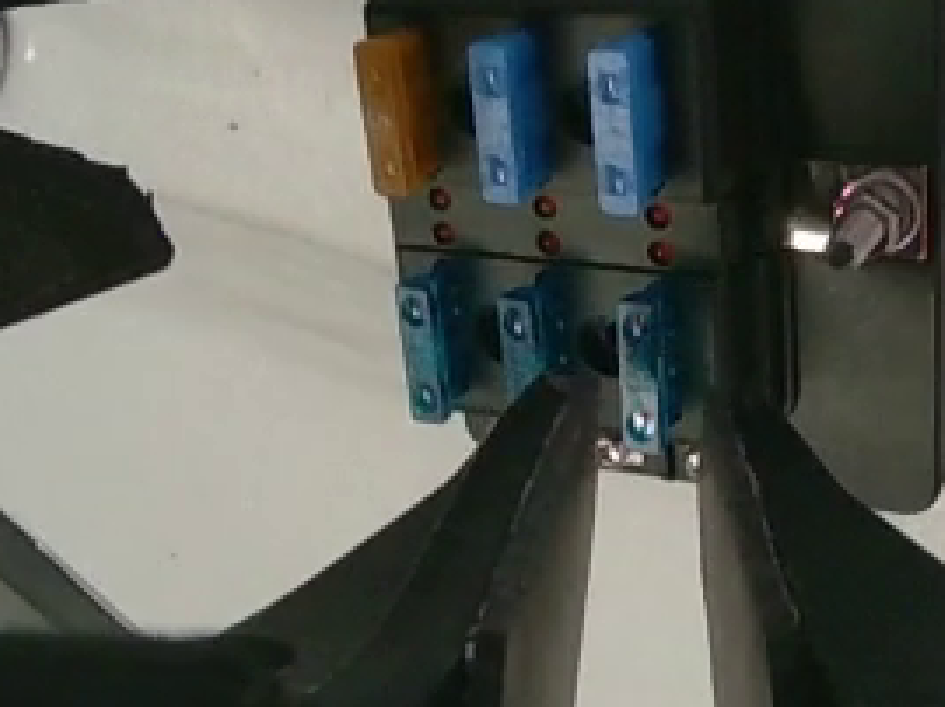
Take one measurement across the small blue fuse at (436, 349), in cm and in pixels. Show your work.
Actual size ≈ 2.0 cm
Opposite edges: (427, 272), (445, 418)
Apparent size = √((445 − 427)² + (418 − 272)²) = 147 px
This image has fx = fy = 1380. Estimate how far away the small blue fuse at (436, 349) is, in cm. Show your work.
Depth = focal length × actual size / apparent size = 1380 × 2.0 / 147 = 18.8 cm
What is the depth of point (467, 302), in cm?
17.5
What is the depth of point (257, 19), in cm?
20.1
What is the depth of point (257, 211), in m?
0.214
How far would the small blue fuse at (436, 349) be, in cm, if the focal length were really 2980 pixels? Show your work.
Depth = focal length × actual size / apparent size = 2980 × 2.0 / 147 = 40.5 cm
